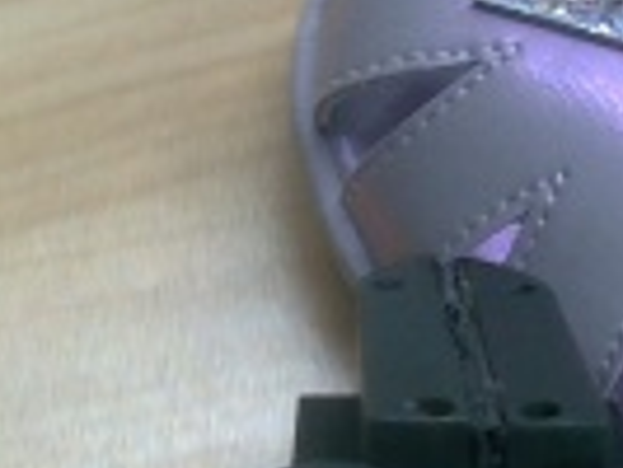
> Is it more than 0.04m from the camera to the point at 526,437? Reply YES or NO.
YES
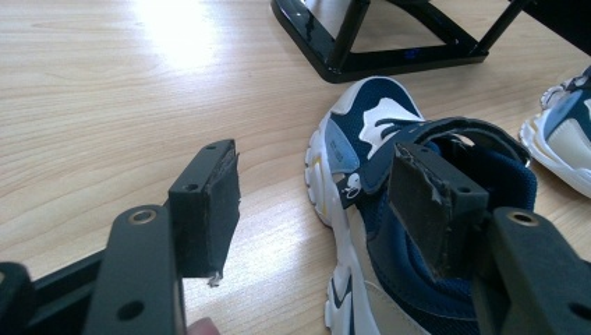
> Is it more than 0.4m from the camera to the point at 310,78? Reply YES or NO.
NO
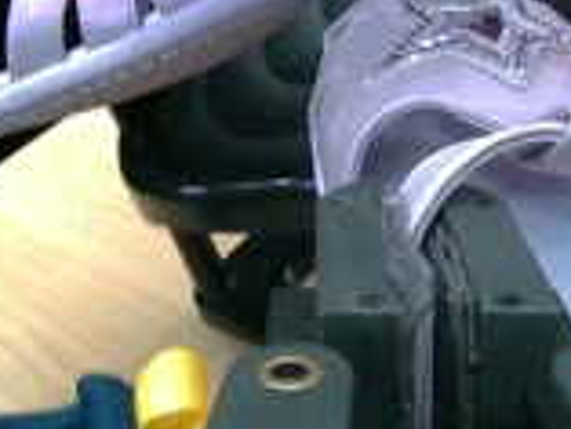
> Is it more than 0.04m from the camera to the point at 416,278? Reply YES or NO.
YES
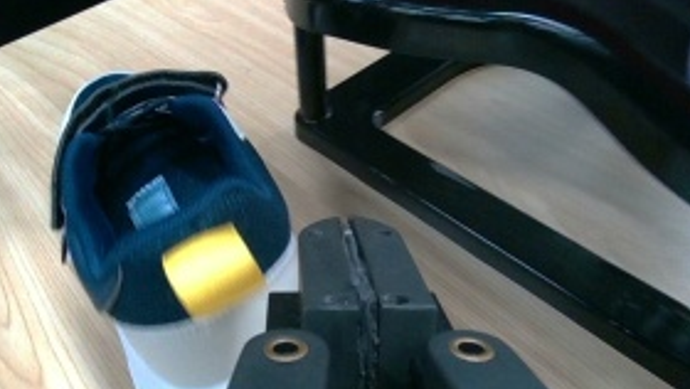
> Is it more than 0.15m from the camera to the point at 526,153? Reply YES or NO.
YES
